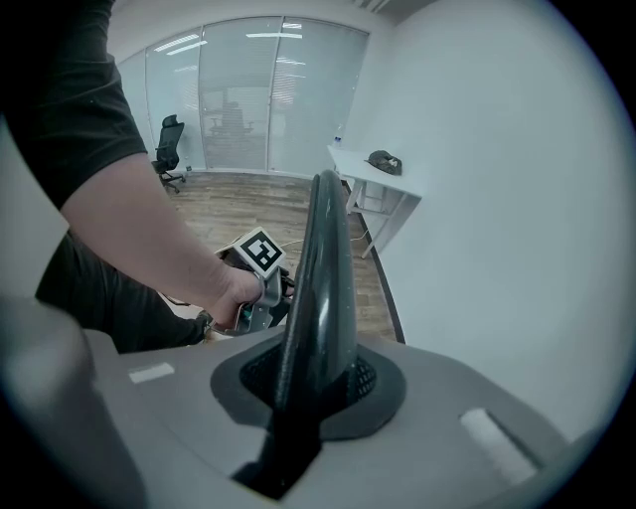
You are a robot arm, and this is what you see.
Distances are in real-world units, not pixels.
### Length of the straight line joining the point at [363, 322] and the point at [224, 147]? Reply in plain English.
About 3.08m, straight-line.

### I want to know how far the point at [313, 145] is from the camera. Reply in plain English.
Around 2.11m.

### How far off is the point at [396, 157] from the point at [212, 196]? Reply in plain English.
Looks like 2.24m.

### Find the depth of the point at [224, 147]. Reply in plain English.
Depth: 1.99m.

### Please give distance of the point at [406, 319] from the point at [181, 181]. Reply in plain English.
About 3.55m, straight-line.

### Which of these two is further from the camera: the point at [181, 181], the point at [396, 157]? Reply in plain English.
Farther: the point at [181, 181]

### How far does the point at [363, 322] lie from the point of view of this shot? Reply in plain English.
That's 1.06m.

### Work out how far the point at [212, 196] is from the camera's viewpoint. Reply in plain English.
It's roughly 1.77m from the lens.

